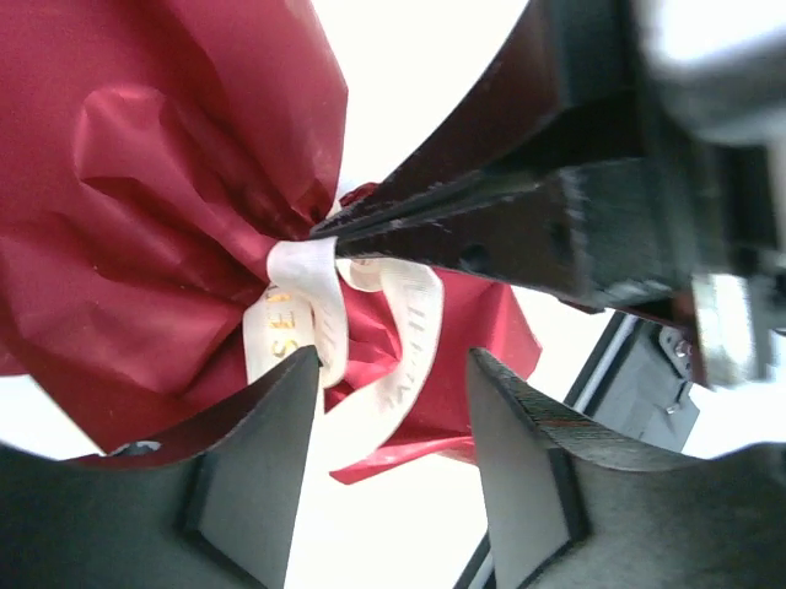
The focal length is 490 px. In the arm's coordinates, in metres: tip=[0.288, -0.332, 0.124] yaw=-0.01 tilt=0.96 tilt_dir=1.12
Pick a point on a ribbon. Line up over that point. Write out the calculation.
Ribbon: at (296, 307)
Spot straight below the gripper: (335, 348)
Gap right in the image ~ -0.010 m
Gap up in the image ~ 0.015 m
Image right, in the arm's axes = (cos(yaw), sin(yaw)) = (cos(-0.01), sin(-0.01)) = (1.000, -0.010)
Image up, in the arm's axes = (-sin(yaw), cos(yaw)) = (0.010, 1.000)
Move = gap right * image right + gap up * image up = -0.010 * (1.000, -0.010) + 0.015 * (0.010, 1.000) = (-0.010, 0.015) m
Goal = tip + move = (0.288, -0.332) + (-0.010, 0.015) = (0.278, -0.317) m
Distance to move = sqrt((-0.010)**2 + 0.015**2) = 0.018 m
Lined up already (within 0.02 m)? 0.018 < 0.02, so yes
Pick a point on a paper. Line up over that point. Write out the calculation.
Paper: at (160, 209)
Spot straight below the gripper: (335, 348)
Gap right in the image ~ -0.054 m
Gap up in the image ~ 0.050 m
Image right, in the arm's axes = (cos(yaw), sin(yaw)) = (cos(-0.01), sin(-0.01)) = (1.000, -0.010)
Image up, in the arm's axes = (-sin(yaw), cos(yaw)) = (0.010, 1.000)
Move = gap right * image right + gap up * image up = -0.054 * (1.000, -0.010) + 0.050 * (0.010, 1.000) = (-0.053, 0.051) m
Goal = tip + move = (0.288, -0.332) + (-0.053, 0.051) = (0.235, -0.281) m
Distance to move = sqrt((-0.053)**2 + 0.051**2) = 0.074 m
Lined up already (within 0.02 m)? 0.074 >= 0.02, so no
